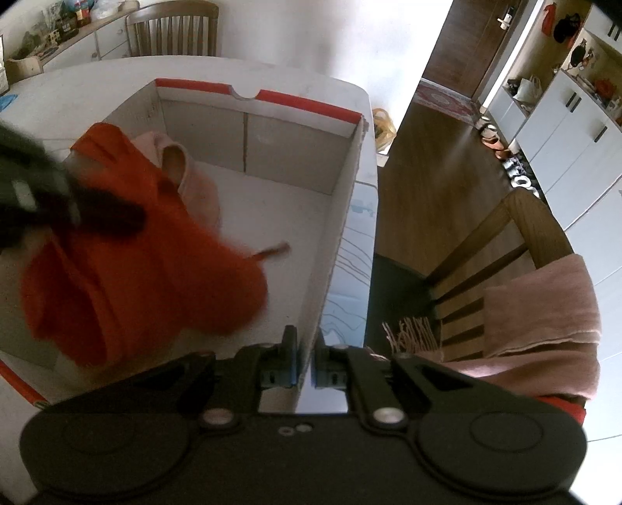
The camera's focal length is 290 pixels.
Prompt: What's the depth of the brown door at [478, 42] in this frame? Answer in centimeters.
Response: 172.3

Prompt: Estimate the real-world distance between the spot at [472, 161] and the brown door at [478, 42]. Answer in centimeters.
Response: 135.8

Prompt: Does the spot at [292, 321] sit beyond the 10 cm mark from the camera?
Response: Yes

